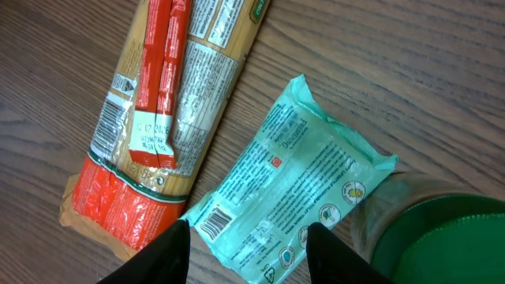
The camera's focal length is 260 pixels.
If the soft green packet near [309, 169] were exchanged with the barcode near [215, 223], would the soft green packet near [309, 169] have to travel leftward in the camera's view?
A) no
B) yes
Answer: B
To drag a selection box from the center of the barcode to the center of the soft green packet near [309, 169] in top-origin pixel coordinates, would the y displacement be positive or negative?
A) positive
B) negative
Answer: B
Suppose the soft green packet near [309, 169] stays put and the barcode gets nudged toward it. Seen from the camera, does the barcode slide right or left?
A) right
B) left
Answer: A
